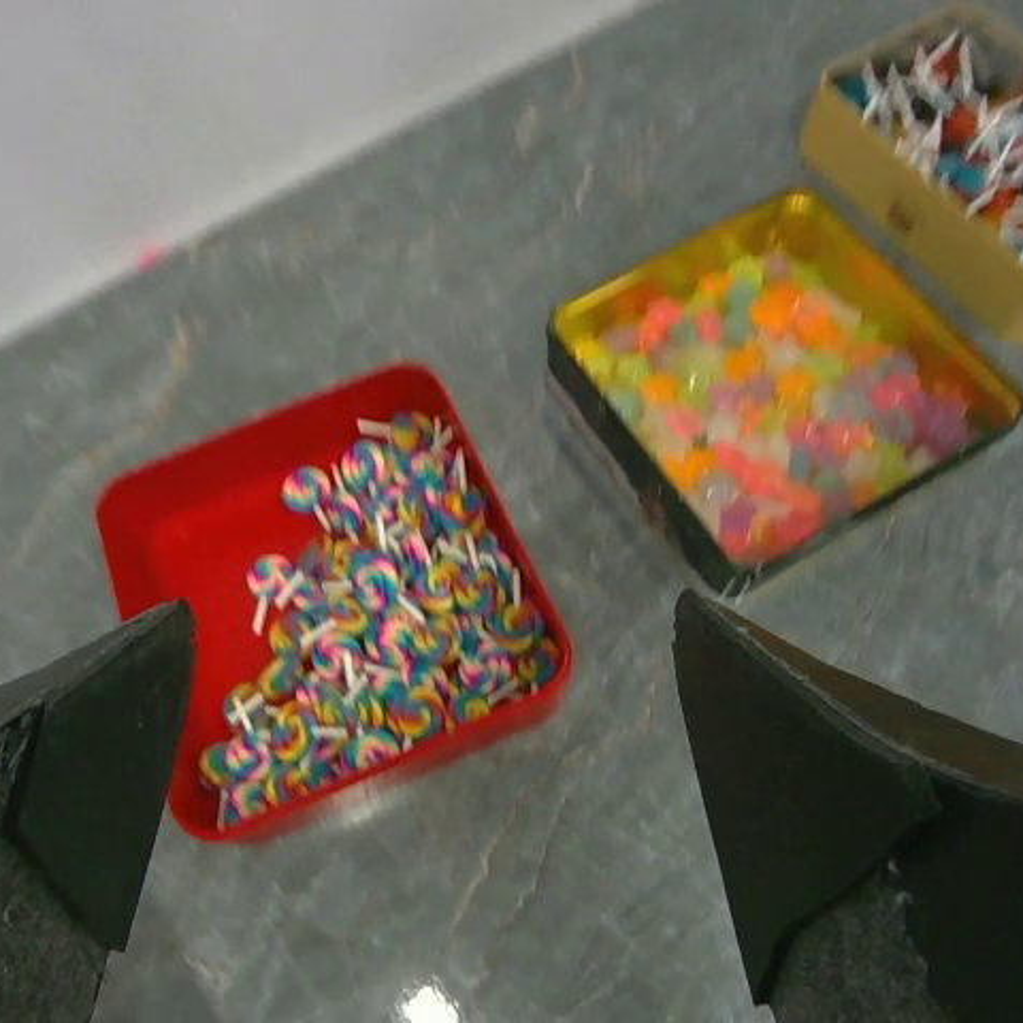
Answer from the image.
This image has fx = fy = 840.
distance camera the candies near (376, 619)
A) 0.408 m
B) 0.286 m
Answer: A) 0.408 m
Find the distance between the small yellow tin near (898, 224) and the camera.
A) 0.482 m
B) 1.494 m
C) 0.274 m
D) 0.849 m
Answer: A) 0.482 m
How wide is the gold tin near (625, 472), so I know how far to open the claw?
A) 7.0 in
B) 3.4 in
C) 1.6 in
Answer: A) 7.0 in
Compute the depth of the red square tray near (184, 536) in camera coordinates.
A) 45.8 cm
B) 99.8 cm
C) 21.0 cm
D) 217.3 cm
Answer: A) 45.8 cm
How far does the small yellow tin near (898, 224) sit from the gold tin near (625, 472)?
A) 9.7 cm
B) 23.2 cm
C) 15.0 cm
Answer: B) 23.2 cm
